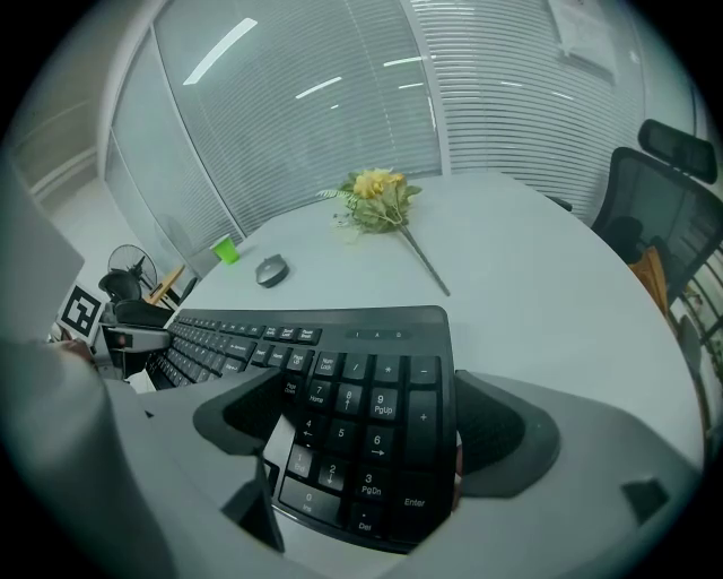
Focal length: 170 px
In this image, the depth of pixel (346, 261) is roughly 24.8 centimetres.
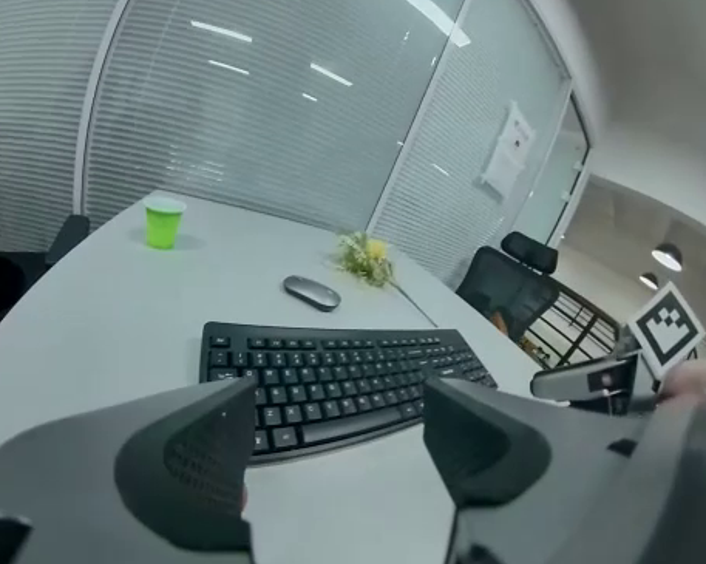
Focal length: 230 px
In this image, the depth of pixel (442, 302) is roughly 65.5 centimetres.
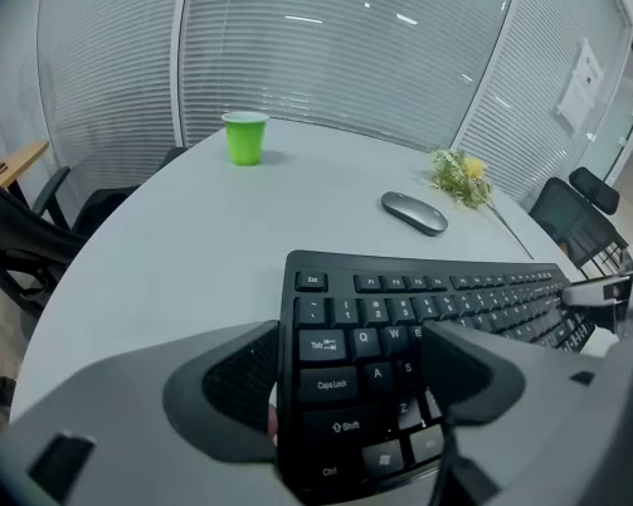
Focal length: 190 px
In this image, the depth of pixel (307, 76) is roughly 45.5 centimetres.
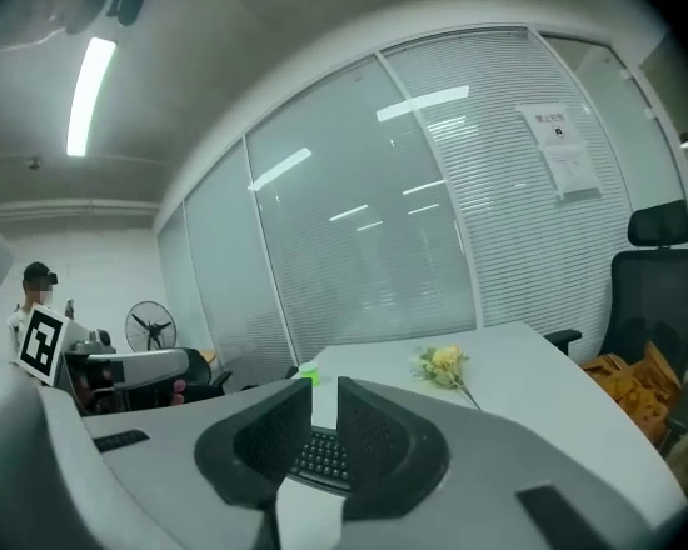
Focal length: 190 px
In this image, the depth of pixel (164, 165) is roughly 168.0 centimetres.
